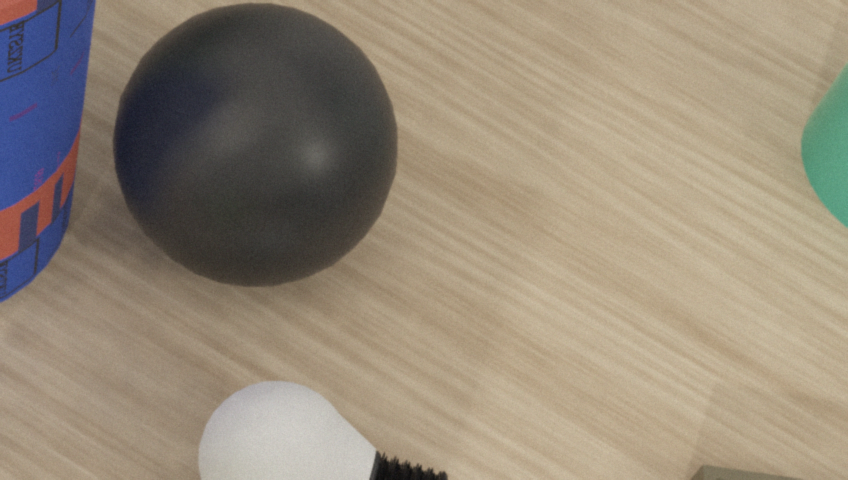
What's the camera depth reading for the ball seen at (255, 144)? Around 360 millimeters
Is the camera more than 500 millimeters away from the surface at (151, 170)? No
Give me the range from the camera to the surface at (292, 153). Around 362 millimeters
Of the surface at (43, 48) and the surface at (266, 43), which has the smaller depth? The surface at (43, 48)
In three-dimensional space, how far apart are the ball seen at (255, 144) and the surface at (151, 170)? Around 26 millimeters
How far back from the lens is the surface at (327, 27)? Around 382 millimeters
